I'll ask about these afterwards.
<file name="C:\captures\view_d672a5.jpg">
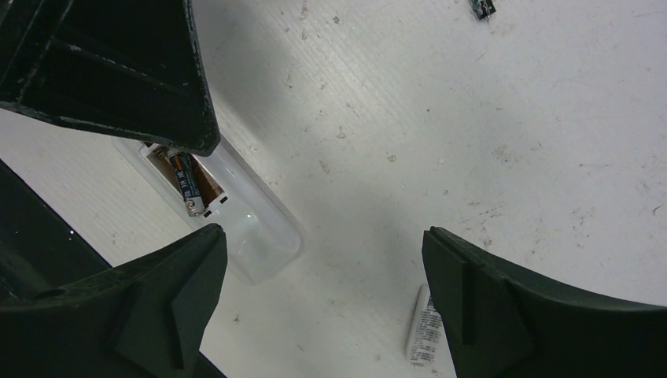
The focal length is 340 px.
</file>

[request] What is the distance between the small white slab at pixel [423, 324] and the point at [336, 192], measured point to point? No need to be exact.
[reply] About 11 cm
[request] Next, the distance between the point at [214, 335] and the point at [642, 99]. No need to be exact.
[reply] About 34 cm
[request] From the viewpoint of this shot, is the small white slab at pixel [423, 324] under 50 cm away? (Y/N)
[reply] Y
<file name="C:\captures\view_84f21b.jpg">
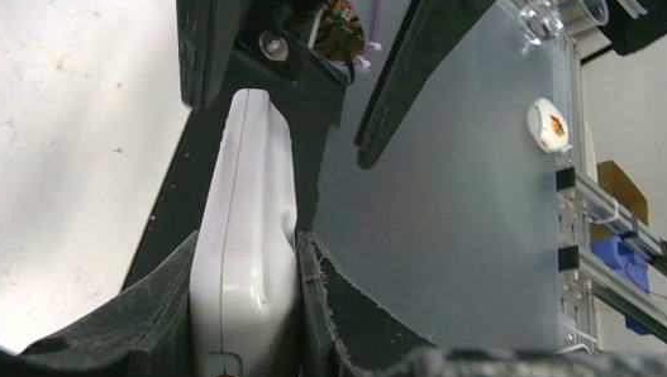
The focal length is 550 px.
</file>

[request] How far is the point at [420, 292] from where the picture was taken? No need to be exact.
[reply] About 54 cm
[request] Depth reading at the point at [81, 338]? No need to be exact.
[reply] About 7 cm
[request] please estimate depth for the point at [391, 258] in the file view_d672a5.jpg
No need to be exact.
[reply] About 24 cm
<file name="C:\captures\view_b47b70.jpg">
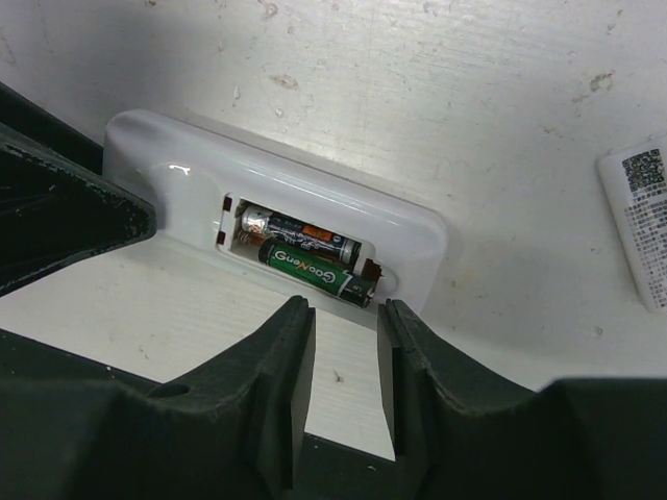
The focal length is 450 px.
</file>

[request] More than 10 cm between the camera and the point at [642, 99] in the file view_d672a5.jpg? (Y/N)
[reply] Y
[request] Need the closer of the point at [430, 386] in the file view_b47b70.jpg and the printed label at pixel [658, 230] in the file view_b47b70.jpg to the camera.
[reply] The point at [430, 386] in the file view_b47b70.jpg
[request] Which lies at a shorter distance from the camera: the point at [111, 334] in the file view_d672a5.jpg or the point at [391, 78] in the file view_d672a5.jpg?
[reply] The point at [111, 334] in the file view_d672a5.jpg
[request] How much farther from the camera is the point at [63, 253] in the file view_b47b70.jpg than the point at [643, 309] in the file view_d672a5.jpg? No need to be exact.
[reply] 10 cm
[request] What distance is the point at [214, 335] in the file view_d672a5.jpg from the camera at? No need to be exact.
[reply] About 24 cm
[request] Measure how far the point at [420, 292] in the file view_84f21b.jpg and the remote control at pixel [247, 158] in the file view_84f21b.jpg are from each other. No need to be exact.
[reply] About 42 cm
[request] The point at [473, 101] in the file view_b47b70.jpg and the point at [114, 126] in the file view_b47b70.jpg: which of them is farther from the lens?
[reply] The point at [114, 126] in the file view_b47b70.jpg
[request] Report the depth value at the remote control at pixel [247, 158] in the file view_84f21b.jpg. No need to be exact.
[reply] About 14 cm
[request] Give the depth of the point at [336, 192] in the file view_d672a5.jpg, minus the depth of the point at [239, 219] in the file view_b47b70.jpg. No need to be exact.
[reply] 6 cm
